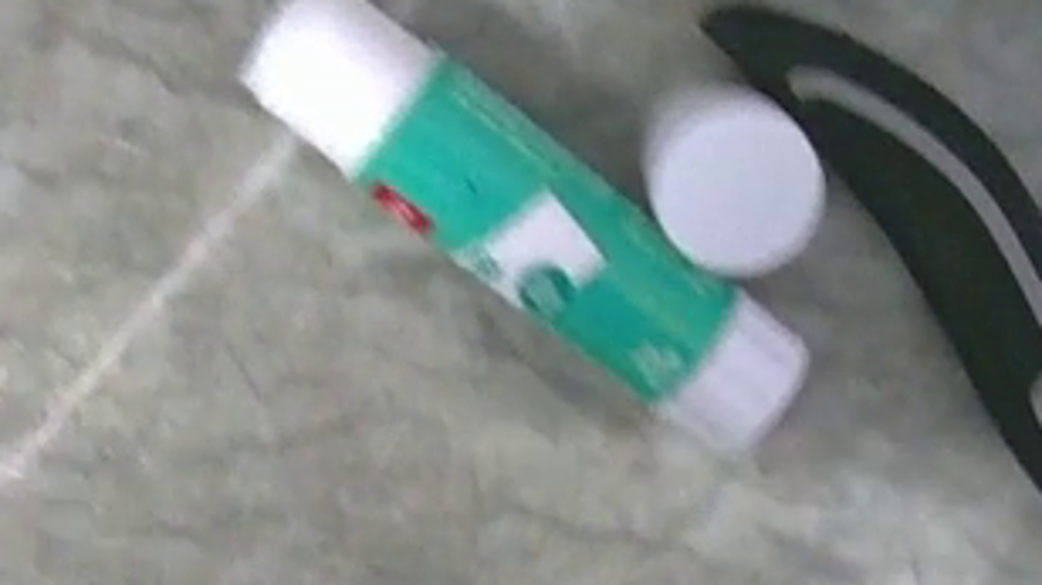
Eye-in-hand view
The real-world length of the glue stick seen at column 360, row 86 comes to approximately 7.8 centimetres.
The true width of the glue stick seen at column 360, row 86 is 1.9 centimetres.
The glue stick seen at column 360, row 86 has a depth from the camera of 17.0 centimetres.
